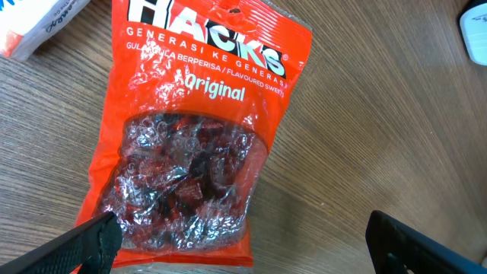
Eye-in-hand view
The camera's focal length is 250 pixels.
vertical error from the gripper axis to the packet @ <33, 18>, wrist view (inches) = up 2.8
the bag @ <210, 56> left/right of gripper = left
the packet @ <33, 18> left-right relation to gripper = left
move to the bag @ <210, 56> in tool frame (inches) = left 0.6, then up 2.2, then forward 1.9
